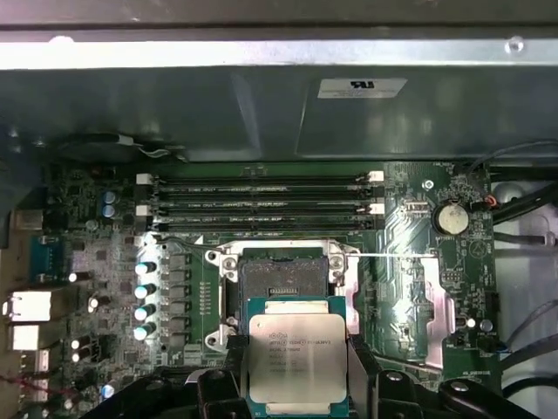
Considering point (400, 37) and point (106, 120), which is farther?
point (106, 120)

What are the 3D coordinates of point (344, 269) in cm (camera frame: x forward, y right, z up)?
(22.5, 4.4, -3.6)

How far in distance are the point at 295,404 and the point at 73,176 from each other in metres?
0.201

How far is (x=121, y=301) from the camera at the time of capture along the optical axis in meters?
0.228

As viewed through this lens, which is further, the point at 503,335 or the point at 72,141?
the point at 503,335

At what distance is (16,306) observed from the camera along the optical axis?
0.651 feet

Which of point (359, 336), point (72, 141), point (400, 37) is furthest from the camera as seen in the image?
point (72, 141)

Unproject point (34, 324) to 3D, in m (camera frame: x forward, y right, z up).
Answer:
(0.201, -0.142, -0.065)

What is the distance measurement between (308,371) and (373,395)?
46 mm

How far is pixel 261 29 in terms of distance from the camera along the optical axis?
0.087 m

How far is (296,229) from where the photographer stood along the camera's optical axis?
0.231 meters

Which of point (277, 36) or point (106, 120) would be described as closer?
point (277, 36)

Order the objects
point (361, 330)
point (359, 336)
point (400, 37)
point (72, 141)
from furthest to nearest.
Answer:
point (361, 330) > point (72, 141) > point (359, 336) > point (400, 37)

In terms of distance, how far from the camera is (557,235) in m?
0.248

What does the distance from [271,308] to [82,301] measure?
0.480ft

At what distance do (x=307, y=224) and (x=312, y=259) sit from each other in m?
0.023

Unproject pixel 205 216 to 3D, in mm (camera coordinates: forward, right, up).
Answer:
(232, -48, -2)

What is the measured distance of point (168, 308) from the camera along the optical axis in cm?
22.7

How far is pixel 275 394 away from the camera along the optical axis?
150mm

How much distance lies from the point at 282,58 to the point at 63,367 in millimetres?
238

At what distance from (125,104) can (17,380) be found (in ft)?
0.603

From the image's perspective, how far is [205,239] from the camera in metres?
0.232

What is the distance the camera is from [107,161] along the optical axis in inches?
9.04
